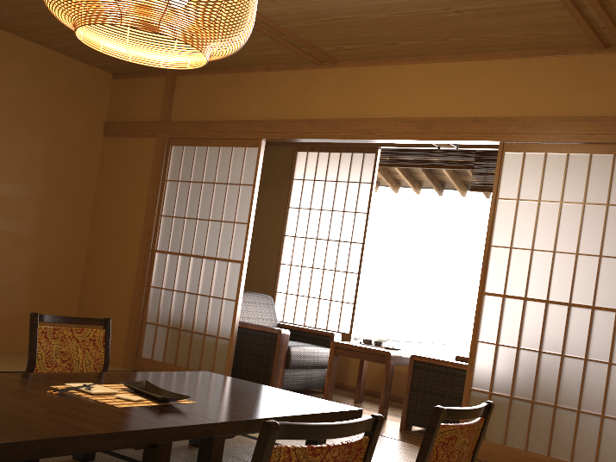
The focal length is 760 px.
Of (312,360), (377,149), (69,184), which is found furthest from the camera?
(377,149)

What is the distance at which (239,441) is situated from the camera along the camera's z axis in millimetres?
4093

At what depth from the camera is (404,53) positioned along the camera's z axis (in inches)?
202

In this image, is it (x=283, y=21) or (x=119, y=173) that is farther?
(x=119, y=173)

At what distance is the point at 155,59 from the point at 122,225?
3.58 metres

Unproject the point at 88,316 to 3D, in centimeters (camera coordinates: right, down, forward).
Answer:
(-191, 75, 668)

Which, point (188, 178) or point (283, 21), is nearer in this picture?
point (283, 21)

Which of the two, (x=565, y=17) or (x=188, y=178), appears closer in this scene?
(x=565, y=17)

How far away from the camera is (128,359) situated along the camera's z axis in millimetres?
6302

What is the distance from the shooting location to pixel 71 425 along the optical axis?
2335 millimetres

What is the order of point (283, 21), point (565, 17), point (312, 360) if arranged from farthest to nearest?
point (312, 360) > point (283, 21) > point (565, 17)

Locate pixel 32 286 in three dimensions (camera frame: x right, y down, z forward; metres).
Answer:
(-2.28, 0.46, 6.40)

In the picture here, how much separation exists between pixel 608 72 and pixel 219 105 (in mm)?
2978

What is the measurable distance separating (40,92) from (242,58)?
1.77 meters

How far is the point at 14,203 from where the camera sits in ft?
20.4

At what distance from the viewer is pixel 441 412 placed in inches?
98.7

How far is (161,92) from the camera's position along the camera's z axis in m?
6.53

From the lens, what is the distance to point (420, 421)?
510cm

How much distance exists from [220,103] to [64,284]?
2.10 meters

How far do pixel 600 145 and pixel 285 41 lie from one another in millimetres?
2161

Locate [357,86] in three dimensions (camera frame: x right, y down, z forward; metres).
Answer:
(0.35, -1.00, 5.38)

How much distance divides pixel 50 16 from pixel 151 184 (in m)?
1.51

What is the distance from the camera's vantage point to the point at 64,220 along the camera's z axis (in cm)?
661
